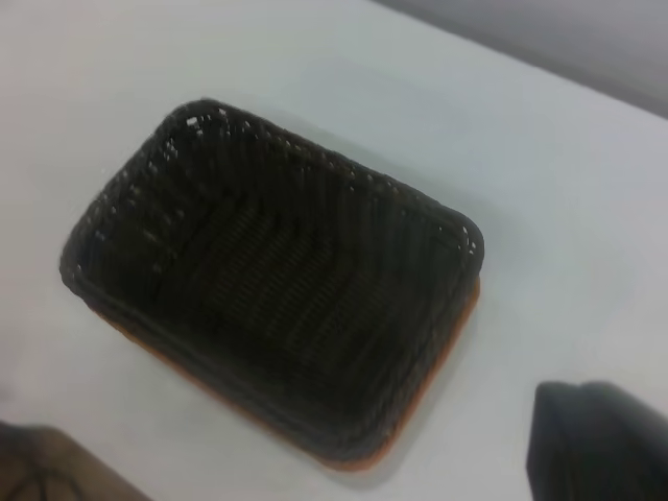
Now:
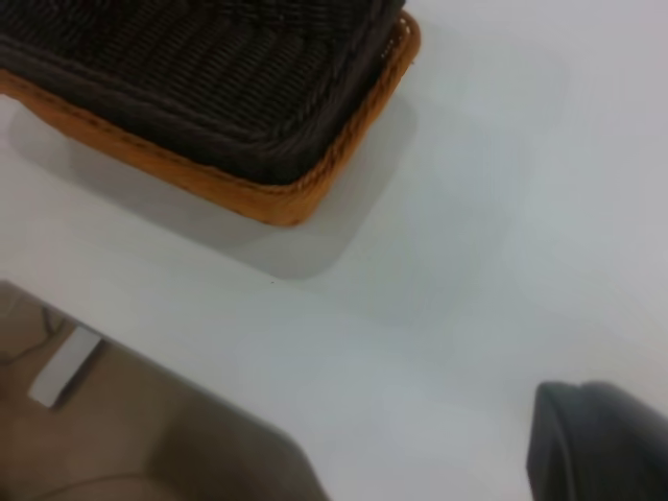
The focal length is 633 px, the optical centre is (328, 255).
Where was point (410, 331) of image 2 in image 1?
out of view
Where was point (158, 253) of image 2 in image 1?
[248, 464]
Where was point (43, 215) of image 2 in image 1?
[154, 418]
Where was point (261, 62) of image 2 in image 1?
[339, 278]
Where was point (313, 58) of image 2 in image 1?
[386, 279]
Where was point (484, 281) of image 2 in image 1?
out of view
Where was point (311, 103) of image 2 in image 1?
[382, 401]
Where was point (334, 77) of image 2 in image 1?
[403, 374]
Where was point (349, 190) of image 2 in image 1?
[414, 414]
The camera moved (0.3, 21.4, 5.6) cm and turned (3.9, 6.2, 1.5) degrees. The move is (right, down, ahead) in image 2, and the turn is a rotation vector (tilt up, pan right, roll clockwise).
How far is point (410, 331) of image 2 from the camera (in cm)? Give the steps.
Same point in image 1: out of view, so can't triangulate
Depth by eye ~ 41.0 cm
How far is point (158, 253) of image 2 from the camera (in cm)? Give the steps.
Same point in image 1: (248, 464)
Lens distortion: small
With the camera's turn undone = (248, 464) rotated by (-3.9, -6.2, -1.5) degrees = (181, 521)
Parallax in y = 521 - 253 = 268 px
Pixels from centre = 521 - 255 = 266 px
Depth = (focal length * move down - pixels from centre * move ahead) / parallax = (633 * 21.4 - 266 * 5.6) / 268 = (13546.2 - 1489.6) / 268 = 12056.6 / 268 = 45.0 cm
